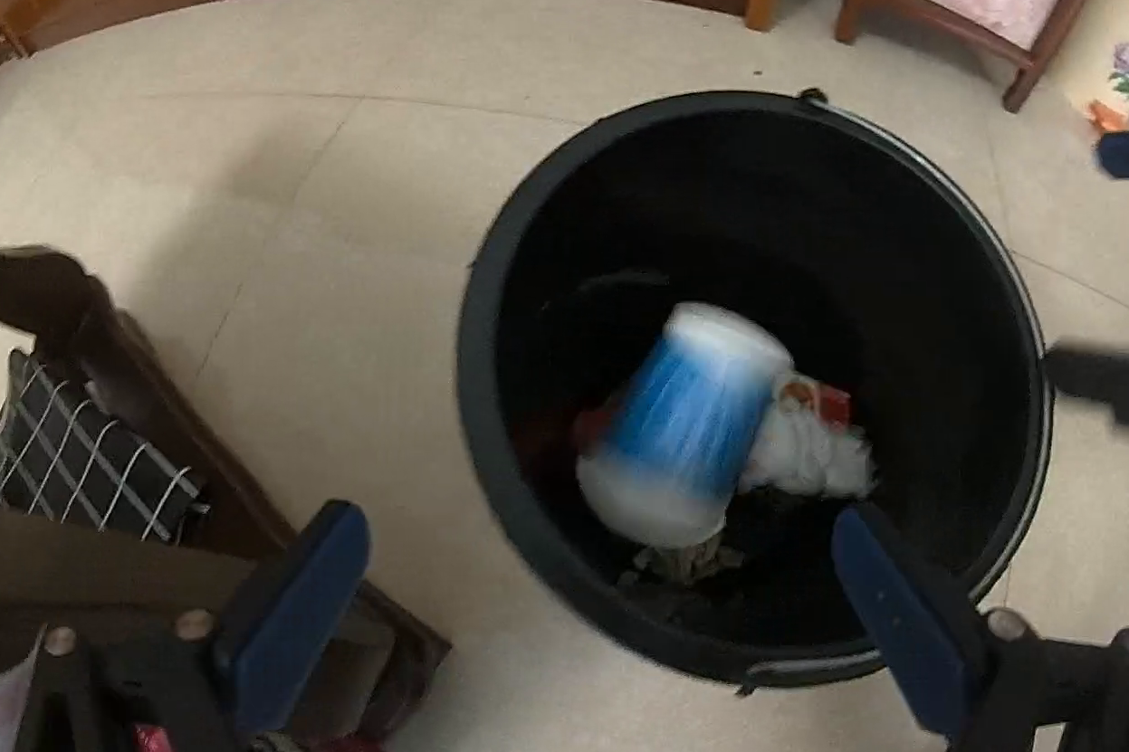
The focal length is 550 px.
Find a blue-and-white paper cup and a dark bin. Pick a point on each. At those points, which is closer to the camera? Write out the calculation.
Blue-and-white paper cup: at (664, 472), depth ~ 20.9 cm
Dark bin: at (794, 214), depth ~ 28.5 cm
Compare the depths: 20.9 < 28.5
Answer: blue-and-white paper cup
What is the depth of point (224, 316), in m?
0.474
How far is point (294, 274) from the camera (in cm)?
48.9
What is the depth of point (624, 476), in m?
0.214
